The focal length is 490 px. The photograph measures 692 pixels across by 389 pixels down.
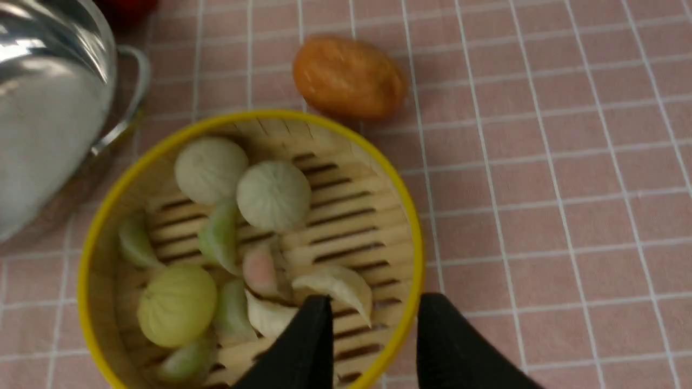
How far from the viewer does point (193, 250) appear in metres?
0.364

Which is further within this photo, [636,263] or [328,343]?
[636,263]

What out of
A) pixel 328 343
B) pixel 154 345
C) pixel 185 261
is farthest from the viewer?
pixel 185 261

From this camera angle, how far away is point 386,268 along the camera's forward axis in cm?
34.4

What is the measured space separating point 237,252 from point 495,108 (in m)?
0.236

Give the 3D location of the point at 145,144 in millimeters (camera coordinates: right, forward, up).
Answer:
(-181, 423, 51)

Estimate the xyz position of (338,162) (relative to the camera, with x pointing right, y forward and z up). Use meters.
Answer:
(-0.014, 0.376, 0.031)

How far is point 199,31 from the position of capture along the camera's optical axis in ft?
1.517

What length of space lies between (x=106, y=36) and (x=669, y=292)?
1.497 ft

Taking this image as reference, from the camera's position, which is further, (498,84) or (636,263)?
(498,84)

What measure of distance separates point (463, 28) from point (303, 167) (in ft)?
0.639

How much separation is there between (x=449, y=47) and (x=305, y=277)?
0.239 m

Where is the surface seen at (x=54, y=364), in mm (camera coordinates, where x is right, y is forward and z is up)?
(-224, 365, -120)

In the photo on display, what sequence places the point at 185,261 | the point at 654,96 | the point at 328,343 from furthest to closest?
1. the point at 654,96
2. the point at 185,261
3. the point at 328,343

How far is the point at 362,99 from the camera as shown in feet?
1.207

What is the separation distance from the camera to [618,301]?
347 millimetres

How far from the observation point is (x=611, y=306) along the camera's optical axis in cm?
34.6

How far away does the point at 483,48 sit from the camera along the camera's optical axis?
1.402 ft

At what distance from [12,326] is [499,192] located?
38.9cm

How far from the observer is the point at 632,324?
341 mm

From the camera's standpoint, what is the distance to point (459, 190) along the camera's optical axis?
15.11 inches

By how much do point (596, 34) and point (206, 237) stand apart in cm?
36.2

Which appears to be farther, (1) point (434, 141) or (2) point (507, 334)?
(1) point (434, 141)
